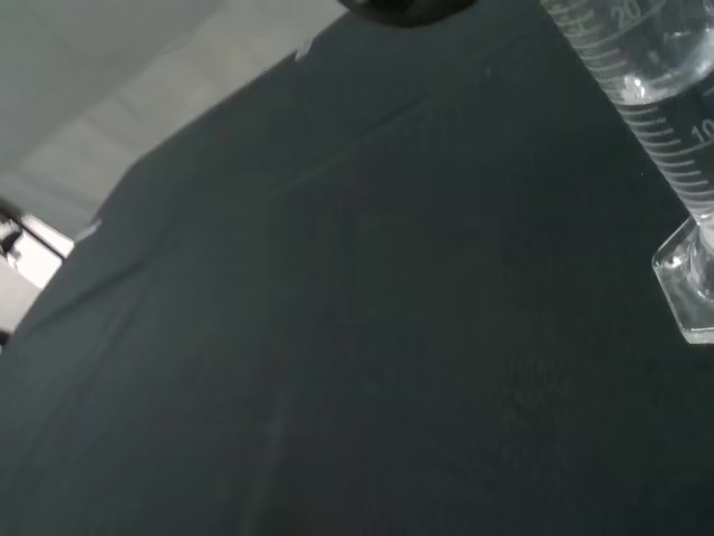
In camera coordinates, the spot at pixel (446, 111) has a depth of 0.44 m.
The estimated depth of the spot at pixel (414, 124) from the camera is 0.46 m.
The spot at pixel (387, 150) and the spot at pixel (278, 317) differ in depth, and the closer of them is the spot at pixel (278, 317).
